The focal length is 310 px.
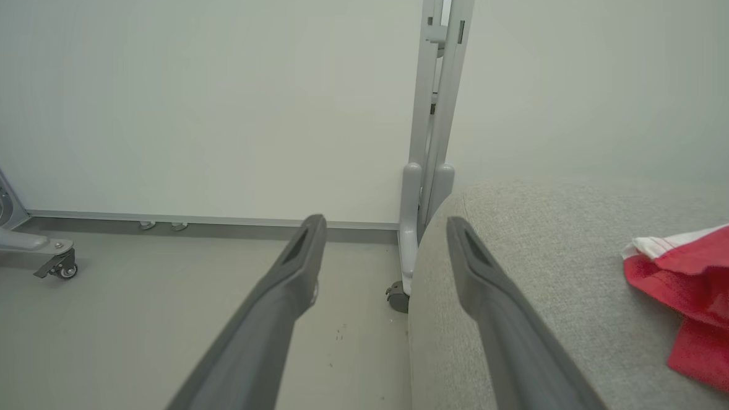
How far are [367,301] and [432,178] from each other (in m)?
0.288

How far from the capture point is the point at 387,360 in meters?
0.518

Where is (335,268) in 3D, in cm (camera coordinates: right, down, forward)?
(-6.5, 14.5, 69.7)

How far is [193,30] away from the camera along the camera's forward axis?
51.8 cm

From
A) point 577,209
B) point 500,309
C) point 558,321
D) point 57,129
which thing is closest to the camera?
point 500,309

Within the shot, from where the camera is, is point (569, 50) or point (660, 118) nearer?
point (569, 50)

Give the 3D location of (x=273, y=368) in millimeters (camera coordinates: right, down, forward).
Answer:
(-21, 38, 71)

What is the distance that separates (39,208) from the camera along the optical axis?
2.417 ft

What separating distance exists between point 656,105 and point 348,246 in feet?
2.304

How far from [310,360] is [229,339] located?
0.514m

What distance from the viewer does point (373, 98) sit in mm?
567

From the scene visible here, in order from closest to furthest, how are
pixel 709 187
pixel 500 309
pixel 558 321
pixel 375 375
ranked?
pixel 500 309 → pixel 558 321 → pixel 709 187 → pixel 375 375

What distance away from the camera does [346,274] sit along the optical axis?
2.233 feet

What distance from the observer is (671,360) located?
0.505ft

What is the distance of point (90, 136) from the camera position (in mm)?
628

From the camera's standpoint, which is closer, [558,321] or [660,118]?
[558,321]

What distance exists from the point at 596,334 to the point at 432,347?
135 millimetres

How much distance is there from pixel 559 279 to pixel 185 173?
2.328ft

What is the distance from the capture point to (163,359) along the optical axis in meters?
0.521

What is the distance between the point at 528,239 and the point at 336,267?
0.498 m

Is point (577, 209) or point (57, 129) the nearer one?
point (577, 209)

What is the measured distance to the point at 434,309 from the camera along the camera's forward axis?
11.53 inches

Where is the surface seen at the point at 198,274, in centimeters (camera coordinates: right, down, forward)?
(-36.8, 15.3, 68.2)
